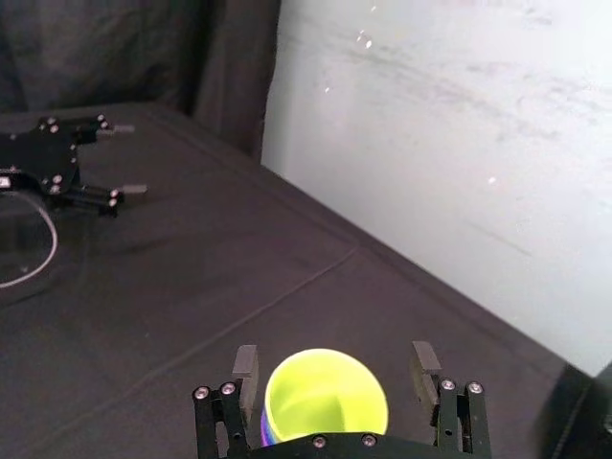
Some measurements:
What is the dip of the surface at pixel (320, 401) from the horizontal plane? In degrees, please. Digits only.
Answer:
50
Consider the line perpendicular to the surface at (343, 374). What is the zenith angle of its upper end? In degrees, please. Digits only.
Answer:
71
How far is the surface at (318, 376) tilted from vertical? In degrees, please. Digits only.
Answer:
19
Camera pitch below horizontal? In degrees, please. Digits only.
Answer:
35
